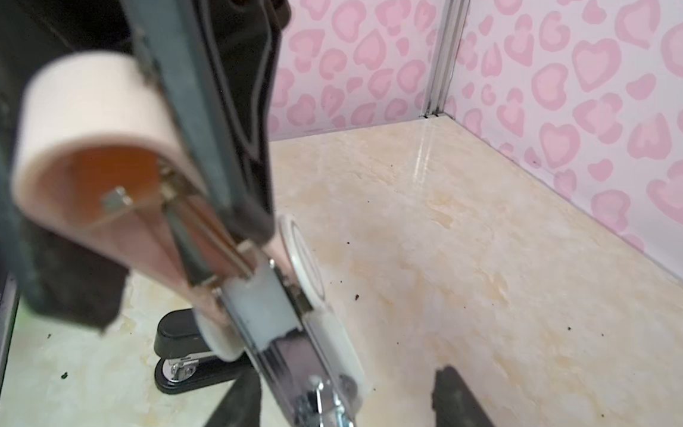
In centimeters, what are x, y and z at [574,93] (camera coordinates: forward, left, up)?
(61.0, -36.8, 17.9)

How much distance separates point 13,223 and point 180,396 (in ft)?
1.108

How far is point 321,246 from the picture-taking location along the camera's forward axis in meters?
0.497

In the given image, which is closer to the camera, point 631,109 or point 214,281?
point 214,281

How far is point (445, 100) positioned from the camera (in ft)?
2.854

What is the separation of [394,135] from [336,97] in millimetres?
145

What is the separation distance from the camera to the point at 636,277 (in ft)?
1.672

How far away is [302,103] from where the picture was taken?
76.1 cm

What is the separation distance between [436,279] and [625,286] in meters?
0.236

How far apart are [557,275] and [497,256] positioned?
72 millimetres

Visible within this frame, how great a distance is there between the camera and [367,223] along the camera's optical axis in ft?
1.758

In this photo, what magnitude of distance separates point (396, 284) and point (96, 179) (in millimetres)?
425

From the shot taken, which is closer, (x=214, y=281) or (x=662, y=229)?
(x=214, y=281)

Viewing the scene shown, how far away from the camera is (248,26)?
3.93 inches

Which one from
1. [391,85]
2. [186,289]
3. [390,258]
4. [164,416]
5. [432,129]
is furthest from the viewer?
[391,85]

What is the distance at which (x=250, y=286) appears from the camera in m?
0.098

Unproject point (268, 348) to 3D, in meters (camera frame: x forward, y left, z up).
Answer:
(0.099, 0.017, -0.029)

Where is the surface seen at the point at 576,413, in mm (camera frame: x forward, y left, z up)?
(372, -207, -162)

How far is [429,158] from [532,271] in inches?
10.00

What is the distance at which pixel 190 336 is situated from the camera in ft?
1.055

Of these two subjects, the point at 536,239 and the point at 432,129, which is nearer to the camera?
the point at 536,239

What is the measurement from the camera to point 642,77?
52.3 centimetres

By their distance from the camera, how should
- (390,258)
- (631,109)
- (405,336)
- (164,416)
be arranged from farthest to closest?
(631,109)
(390,258)
(405,336)
(164,416)
